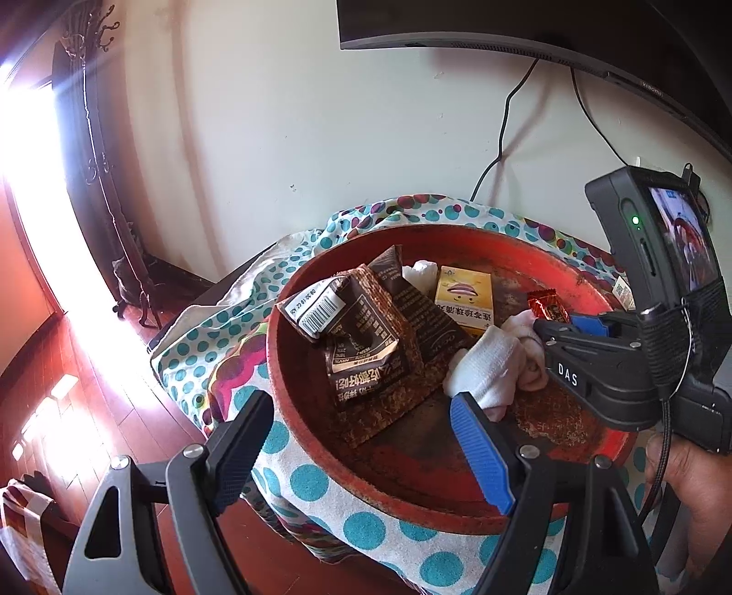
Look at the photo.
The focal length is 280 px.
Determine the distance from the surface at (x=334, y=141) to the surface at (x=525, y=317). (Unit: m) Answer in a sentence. Taking depth into account, the surface at (x=334, y=141) and the surface at (x=525, y=317) are 0.538 metres apart.
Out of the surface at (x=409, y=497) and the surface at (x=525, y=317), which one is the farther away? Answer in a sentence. Between the surface at (x=409, y=497) and the surface at (x=525, y=317), the one lying at greater depth is the surface at (x=525, y=317).
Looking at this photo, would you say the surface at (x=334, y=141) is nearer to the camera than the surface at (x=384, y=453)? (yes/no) No
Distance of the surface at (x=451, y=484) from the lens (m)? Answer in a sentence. From the look of it, the surface at (x=451, y=484) is 0.145 metres from the camera.
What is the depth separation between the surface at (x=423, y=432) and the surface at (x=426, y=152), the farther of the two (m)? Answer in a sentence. The surface at (x=426, y=152) is more remote from the camera than the surface at (x=423, y=432) by 0.278 metres.
